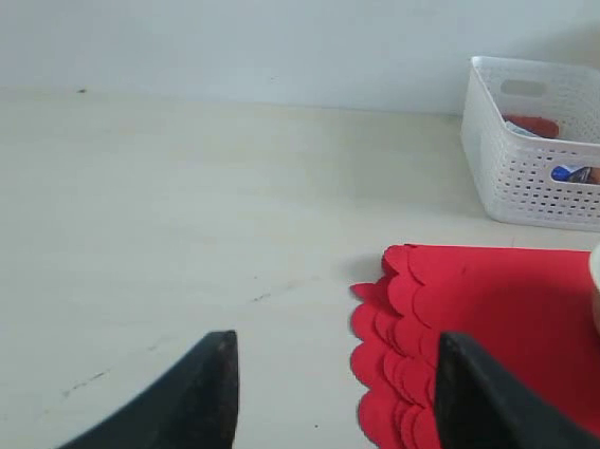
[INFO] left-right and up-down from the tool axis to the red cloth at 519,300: Right 134 millimetres, then down 113 millimetres
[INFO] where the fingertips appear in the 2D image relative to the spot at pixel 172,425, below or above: Above
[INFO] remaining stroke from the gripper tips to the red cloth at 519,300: 245 millimetres
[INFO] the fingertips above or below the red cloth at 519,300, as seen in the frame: Below
